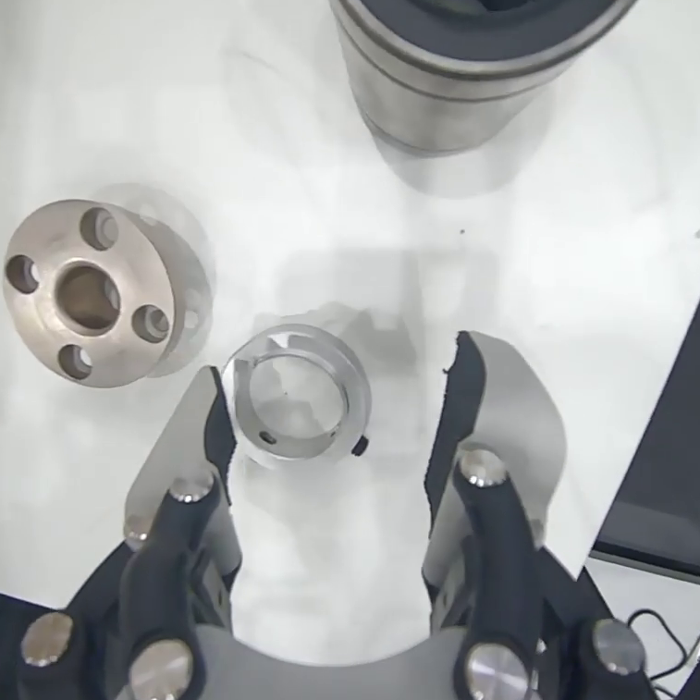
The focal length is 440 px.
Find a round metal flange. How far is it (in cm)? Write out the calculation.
Position in the image: (96, 306)
Edge pixels: (60, 200), (124, 384)
Span in the image = √((124 − 60)² + (384 − 200)²) = 195 px
Actual span ≈ 5.7 cm
Distance from the camera = focal length × actual span ÷ span in the image = 440 × 5.7 ÷ 195 = 12.9 cm
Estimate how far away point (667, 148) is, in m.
0.119
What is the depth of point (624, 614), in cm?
83.1
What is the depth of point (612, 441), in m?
0.147
